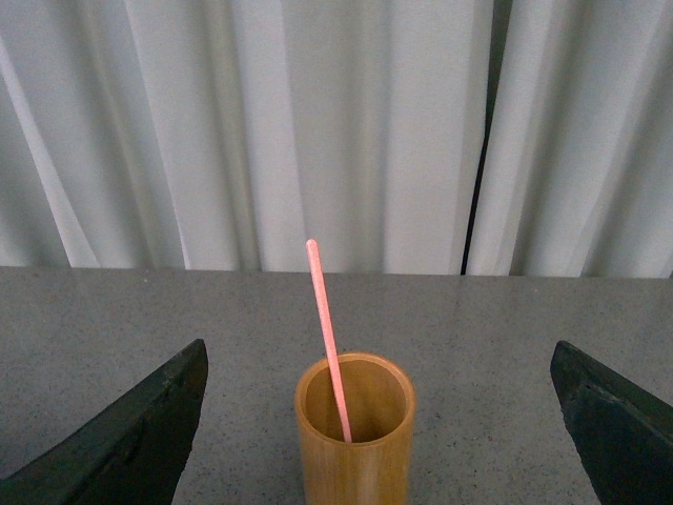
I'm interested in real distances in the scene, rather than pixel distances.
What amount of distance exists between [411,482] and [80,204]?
58.0cm

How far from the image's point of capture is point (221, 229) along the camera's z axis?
2.106ft

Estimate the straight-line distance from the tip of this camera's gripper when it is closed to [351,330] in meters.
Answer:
0.448

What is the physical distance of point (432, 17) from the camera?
471 millimetres

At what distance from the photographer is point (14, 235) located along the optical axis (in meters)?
0.683

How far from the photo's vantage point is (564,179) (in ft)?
1.919

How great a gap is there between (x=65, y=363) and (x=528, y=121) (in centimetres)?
64.3

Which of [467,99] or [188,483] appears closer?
[188,483]

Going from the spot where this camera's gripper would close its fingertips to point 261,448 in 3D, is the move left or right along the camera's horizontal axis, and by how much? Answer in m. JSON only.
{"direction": "left", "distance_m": 0.079}

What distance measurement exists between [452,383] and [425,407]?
1.92 inches

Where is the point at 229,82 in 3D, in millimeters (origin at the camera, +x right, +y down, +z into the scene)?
(-142, -233, 552)

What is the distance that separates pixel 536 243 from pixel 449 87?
291mm

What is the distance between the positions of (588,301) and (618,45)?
0.327 meters

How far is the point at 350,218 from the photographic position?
2.085 feet

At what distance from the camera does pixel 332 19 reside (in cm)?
48.7

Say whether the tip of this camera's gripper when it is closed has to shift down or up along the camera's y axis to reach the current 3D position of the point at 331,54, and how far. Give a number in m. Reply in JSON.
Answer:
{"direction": "up", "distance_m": 0.271}

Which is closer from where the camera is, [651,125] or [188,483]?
[188,483]

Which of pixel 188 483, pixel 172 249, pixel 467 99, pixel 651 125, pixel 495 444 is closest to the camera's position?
pixel 188 483

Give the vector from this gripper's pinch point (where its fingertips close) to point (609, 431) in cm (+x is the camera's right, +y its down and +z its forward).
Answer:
(4.5, 1.1, -2.0)

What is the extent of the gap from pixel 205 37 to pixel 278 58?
0.315 feet

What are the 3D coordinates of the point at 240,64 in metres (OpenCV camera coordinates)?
(-0.121, -0.243, 0.522)

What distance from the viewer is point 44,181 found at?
1.934ft

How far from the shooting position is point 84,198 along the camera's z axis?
2.001 feet

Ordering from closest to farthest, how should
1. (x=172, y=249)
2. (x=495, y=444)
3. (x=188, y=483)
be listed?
1. (x=188, y=483)
2. (x=495, y=444)
3. (x=172, y=249)

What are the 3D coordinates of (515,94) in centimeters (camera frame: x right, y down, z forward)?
(22.0, -20.2, 51.1)

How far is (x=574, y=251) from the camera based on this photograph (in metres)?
0.628

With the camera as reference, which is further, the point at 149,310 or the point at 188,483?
the point at 149,310
